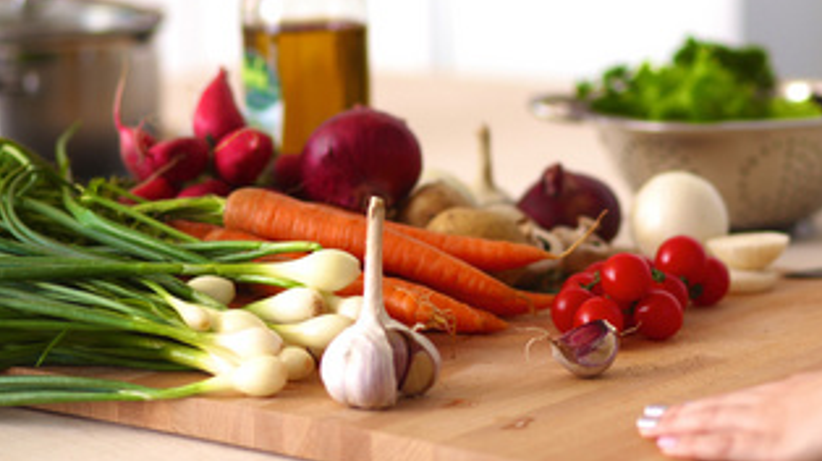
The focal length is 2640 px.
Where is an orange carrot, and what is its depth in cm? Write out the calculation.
Pixel: (354, 239)
Edges: (229, 197), (537, 307)
Span in the image = sqrt((537 - 229)^2 + (307 - 197)^2) = 327 px
True span: about 16.5 cm
Depth = focal length * true span / span in the image = 2640 * 16.5 / 327 = 133.2 cm
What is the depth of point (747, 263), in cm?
139.2
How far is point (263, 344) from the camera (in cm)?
120.3
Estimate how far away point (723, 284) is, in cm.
135.0
